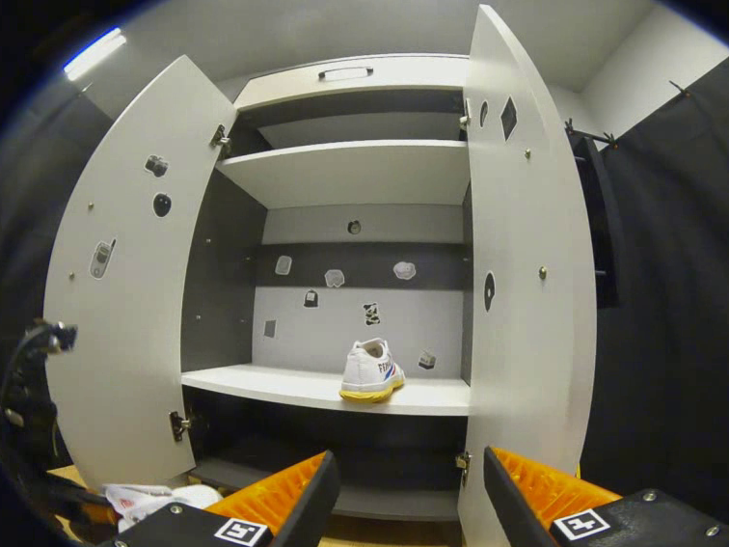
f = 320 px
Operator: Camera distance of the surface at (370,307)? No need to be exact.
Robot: 70 centimetres
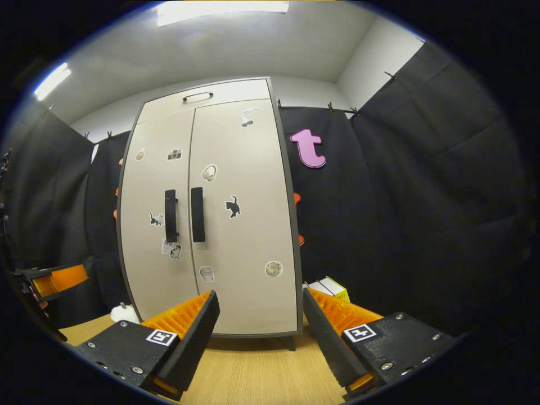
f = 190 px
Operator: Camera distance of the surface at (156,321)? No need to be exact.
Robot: 7 centimetres
